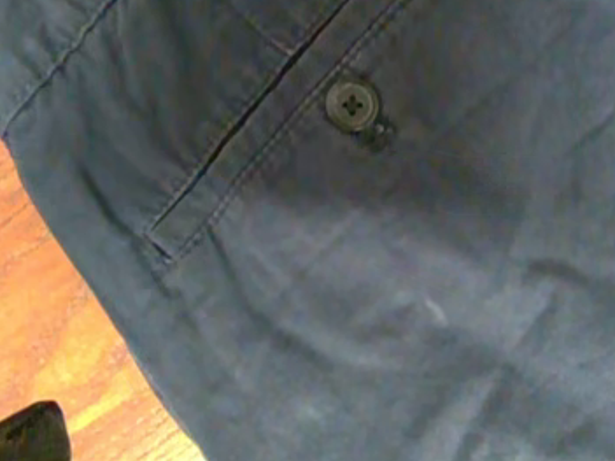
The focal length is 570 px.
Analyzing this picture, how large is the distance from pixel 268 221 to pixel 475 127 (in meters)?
0.066

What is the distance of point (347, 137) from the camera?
0.543 ft

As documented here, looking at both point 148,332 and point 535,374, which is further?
point 148,332

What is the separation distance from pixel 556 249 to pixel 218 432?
0.115 m

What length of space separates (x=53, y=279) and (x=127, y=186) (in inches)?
1.82

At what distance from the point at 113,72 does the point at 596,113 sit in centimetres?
14.1

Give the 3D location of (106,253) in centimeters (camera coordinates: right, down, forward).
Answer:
(-6.2, 0.7, 18.1)

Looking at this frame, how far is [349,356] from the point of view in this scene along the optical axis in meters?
0.168

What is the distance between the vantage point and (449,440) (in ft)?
0.535

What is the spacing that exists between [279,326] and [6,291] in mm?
97

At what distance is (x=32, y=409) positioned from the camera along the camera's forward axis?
3.66 inches

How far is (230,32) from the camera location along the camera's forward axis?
6.67 inches

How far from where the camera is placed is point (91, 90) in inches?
6.94

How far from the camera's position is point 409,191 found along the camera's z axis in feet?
0.536

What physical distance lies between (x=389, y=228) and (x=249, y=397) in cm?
6.7

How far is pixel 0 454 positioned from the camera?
8.3 centimetres

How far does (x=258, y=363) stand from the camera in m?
0.173

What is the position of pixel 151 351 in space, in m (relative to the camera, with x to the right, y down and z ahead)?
(-0.049, 0.038, 0.182)

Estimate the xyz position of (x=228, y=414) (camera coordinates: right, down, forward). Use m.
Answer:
(-0.024, 0.057, 0.176)
